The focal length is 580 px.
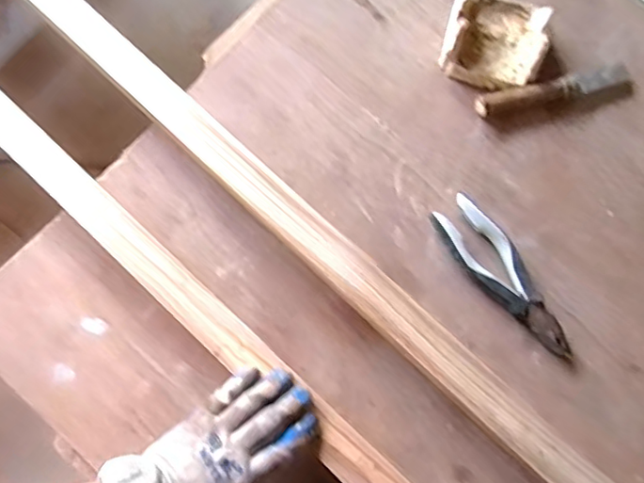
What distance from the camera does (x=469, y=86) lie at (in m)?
0.69

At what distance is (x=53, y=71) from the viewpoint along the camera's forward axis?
1446 millimetres

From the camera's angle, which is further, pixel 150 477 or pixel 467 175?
pixel 467 175

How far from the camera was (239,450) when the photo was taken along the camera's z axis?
51.6 cm

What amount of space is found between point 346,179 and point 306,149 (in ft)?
0.19

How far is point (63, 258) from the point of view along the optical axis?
63.8 cm

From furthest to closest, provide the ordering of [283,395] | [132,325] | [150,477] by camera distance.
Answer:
1. [132,325]
2. [283,395]
3. [150,477]

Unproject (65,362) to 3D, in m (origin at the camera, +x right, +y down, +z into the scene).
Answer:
(-0.268, 0.127, 0.604)

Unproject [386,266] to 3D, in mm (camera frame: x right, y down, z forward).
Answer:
(72, 28, 647)

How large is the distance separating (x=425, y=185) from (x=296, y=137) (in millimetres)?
159

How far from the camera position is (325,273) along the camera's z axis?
61.0cm

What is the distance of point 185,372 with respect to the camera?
60.7 centimetres

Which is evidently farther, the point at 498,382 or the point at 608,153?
the point at 608,153

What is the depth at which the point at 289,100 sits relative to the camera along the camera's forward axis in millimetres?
688

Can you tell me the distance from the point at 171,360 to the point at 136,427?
75 mm

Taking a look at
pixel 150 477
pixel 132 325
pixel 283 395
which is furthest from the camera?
pixel 132 325

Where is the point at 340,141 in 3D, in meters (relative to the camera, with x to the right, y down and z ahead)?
(0.022, -0.117, 0.679)

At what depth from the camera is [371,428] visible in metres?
0.61

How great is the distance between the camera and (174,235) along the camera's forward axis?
2.135ft

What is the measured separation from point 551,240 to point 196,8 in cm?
126.5

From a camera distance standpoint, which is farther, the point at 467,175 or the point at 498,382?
the point at 467,175

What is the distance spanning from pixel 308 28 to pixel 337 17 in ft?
0.12

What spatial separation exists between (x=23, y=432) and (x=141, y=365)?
955mm
